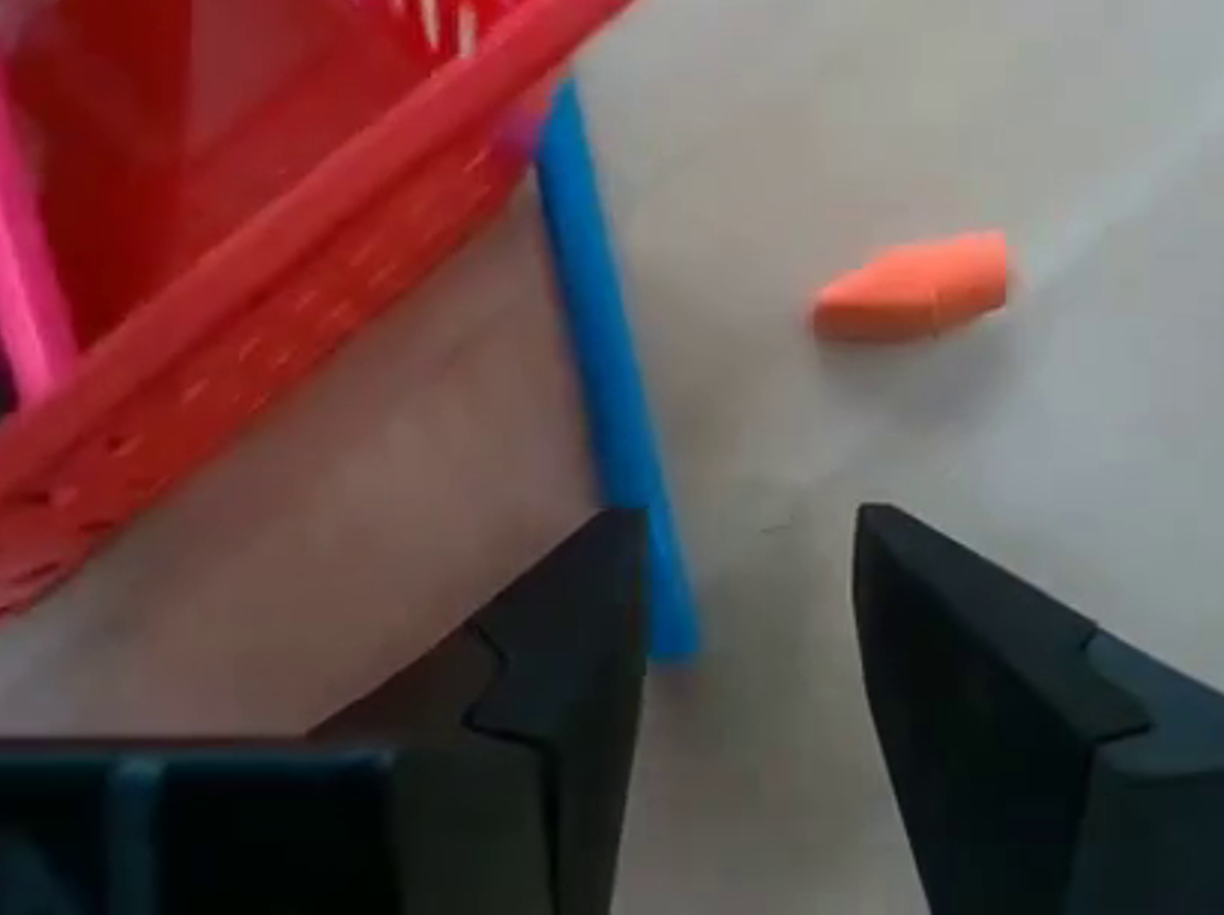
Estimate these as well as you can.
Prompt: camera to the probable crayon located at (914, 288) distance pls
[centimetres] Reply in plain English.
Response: The depth of the probable crayon located at (914, 288) is 12.6cm.

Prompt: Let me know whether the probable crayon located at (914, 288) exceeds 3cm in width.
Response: no

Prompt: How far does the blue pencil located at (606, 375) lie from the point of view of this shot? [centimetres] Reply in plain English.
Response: The distance between the lens and the blue pencil located at (606, 375) is 12.5cm.

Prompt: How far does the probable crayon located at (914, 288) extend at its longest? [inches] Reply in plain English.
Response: The real-world length of the probable crayon located at (914, 288) comes to approximately 1.1in.

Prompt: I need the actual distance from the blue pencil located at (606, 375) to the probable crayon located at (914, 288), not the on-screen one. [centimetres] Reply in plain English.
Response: The real-world distance between the blue pencil located at (606, 375) and the probable crayon located at (914, 288) is approximately 4.1cm.

